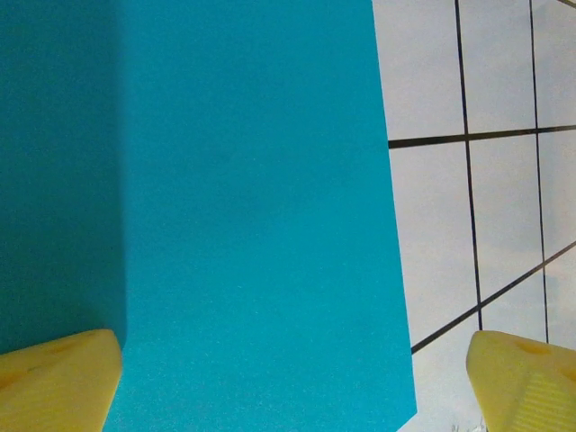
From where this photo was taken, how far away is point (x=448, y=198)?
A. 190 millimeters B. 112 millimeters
A
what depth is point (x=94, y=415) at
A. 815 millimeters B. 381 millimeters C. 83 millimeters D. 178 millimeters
C
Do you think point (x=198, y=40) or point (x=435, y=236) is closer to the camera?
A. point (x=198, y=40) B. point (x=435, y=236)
A
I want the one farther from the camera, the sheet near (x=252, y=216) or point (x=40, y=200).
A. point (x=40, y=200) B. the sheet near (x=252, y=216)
B
